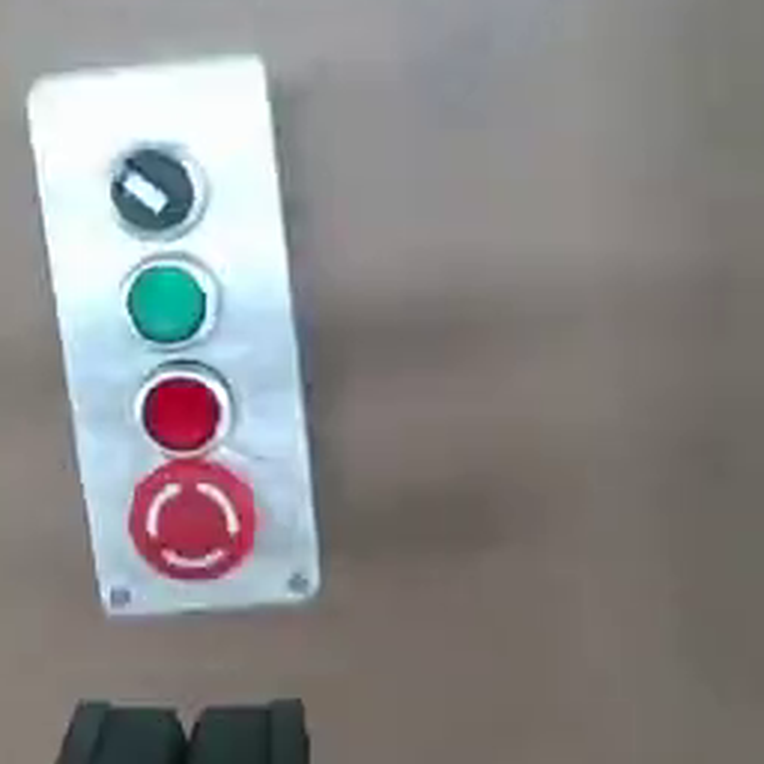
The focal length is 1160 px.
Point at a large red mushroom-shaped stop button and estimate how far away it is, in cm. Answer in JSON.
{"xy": [189, 520], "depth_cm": 34.7}
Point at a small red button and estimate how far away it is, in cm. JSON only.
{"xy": [183, 404], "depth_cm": 34.6}
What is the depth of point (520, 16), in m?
0.391
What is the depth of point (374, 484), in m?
0.430
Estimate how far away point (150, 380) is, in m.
0.346
